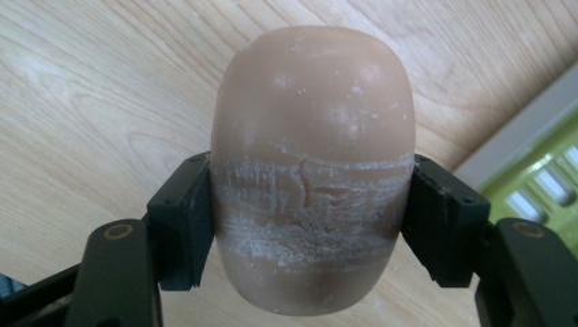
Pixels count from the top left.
Depth to pixel (x=424, y=265), please. Report lengths in centimeters. A rough figure will do. Use a full sentence. From where the picture was taken, pixel (x=424, y=265) is about 8 centimeters away.
Length of the straight line joining pixel (x=78, y=147) and pixel (x=168, y=33), in centimeters? A rough figure will do. Use a full sentence. The real-world distance between pixel (x=78, y=147) and pixel (x=168, y=33) is approximately 8 centimeters.
From this vantage point, how far off is pixel (x=60, y=101), in centimeters? A rough figure will do. Use a full sentence. From where the picture was taken, pixel (x=60, y=101) is about 14 centimeters away.
Tell me: pixel (x=306, y=312) or pixel (x=168, y=33), which is nearer the camera? Use a full sentence. Of pixel (x=306, y=312) and pixel (x=168, y=33), nearest the camera position is pixel (x=306, y=312).
what depth is pixel (x=282, y=74) at
Report lengths in centimeters. A rough figure will do. Use a full sentence. The camera depth at pixel (x=282, y=74) is 7 centimeters.
Camera-to-pixel (x=78, y=147) range, in centimeters? A rough figure will do. Use a full sentence. The distance from the camera to pixel (x=78, y=147) comes out to 15 centimeters.
Can you tell how far pixel (x=60, y=205) is from the camera, in centimeters? A rough figure will do. Use a full sentence. From where the picture was taken, pixel (x=60, y=205) is about 16 centimeters away.
How far is it from pixel (x=60, y=205) over to pixel (x=306, y=312), in centimeters? A rough figure will do. Use a full sentence. The straight-line distance between pixel (x=60, y=205) and pixel (x=306, y=312) is 15 centimeters.
